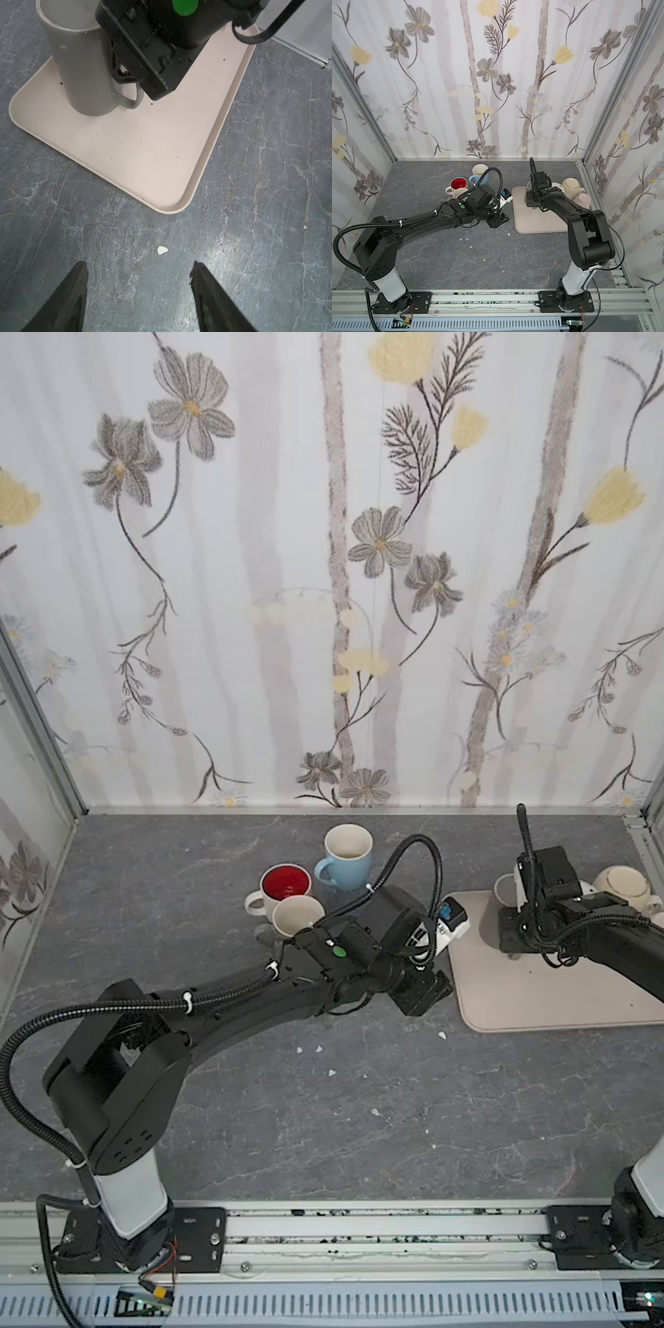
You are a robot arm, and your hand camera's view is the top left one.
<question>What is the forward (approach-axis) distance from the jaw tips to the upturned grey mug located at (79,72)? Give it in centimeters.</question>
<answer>Looks like 15.5cm.</answer>
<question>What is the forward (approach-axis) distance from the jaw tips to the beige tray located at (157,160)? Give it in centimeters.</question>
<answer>Looks like 16.7cm.</answer>
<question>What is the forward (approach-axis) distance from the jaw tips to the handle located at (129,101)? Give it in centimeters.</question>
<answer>Looks like 22.1cm.</answer>
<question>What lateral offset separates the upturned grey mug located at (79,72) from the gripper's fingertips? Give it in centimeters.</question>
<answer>Roughly 6.3cm to the left.</answer>
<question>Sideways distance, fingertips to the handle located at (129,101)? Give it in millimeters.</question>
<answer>15mm to the left.</answer>
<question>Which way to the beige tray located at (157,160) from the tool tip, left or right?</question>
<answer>Hmm, right.</answer>
